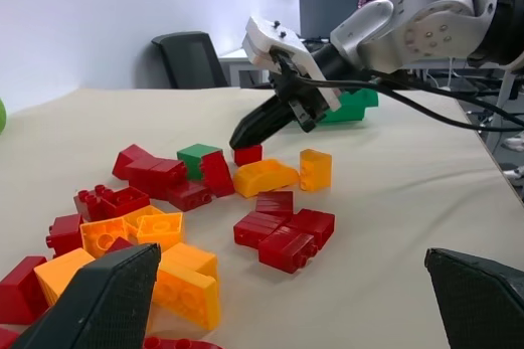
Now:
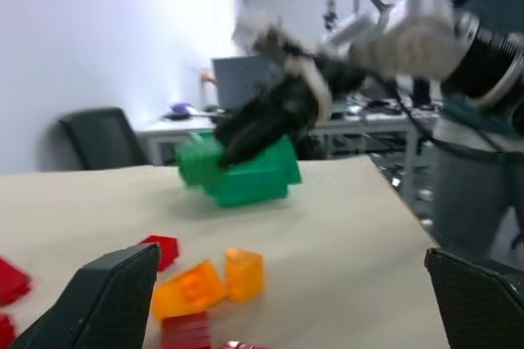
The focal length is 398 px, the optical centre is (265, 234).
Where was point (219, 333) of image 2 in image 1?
[298, 205]
